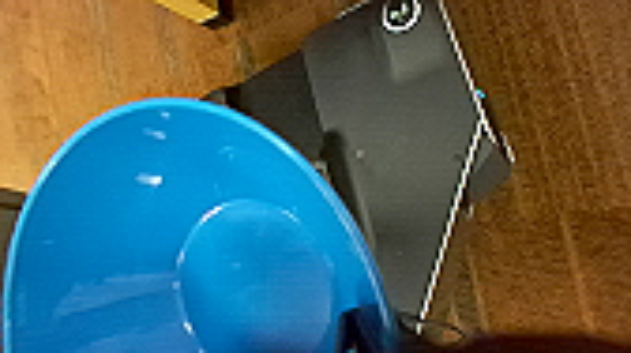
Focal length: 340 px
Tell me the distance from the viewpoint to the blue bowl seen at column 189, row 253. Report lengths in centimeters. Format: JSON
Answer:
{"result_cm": 20.1}
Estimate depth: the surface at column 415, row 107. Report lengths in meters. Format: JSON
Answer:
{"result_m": 0.484}
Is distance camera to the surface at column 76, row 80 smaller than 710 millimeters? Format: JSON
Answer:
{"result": false}
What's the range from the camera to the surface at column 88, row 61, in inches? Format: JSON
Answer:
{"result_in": 52.4}
